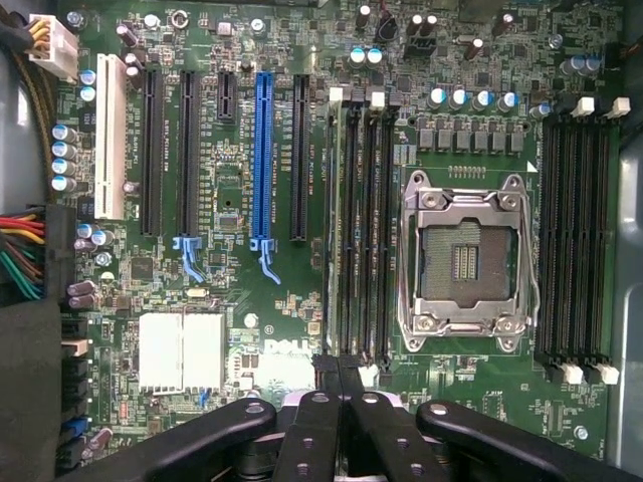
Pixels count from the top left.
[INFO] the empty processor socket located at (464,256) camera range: 9 inches.
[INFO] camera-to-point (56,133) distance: 8 inches.
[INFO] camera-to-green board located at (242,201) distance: 9 inches.
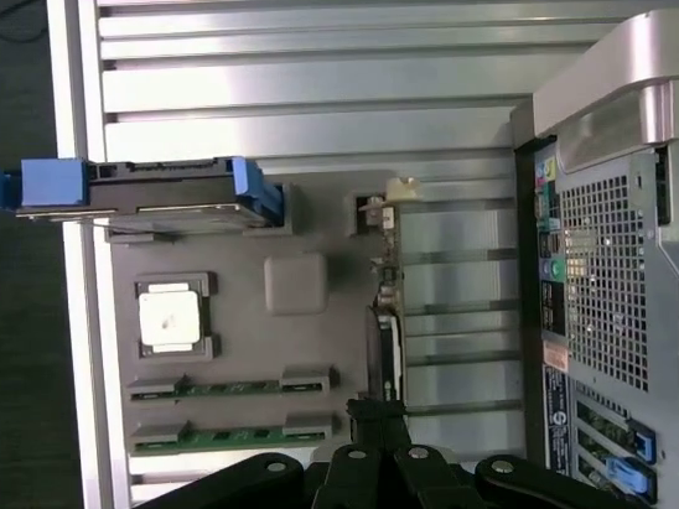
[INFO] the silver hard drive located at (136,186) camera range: 9 inches.
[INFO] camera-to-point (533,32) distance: 15 inches.
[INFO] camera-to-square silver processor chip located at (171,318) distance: 14 inches.
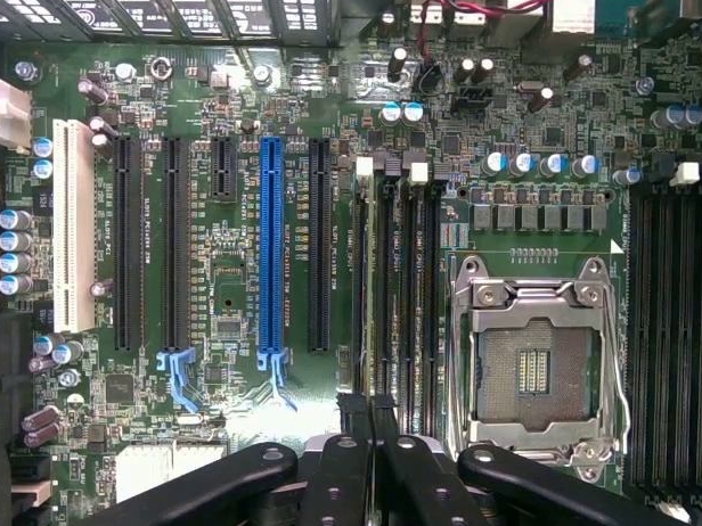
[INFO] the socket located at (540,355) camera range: 8 inches.
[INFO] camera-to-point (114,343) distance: 7 inches.
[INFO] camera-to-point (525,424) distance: 8 inches.
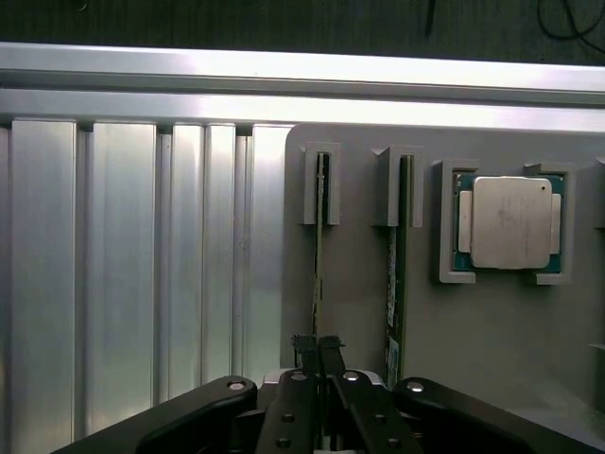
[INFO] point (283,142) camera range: 7 inches.
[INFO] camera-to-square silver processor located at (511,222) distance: 7 inches.
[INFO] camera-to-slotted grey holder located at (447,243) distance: 7 inches.
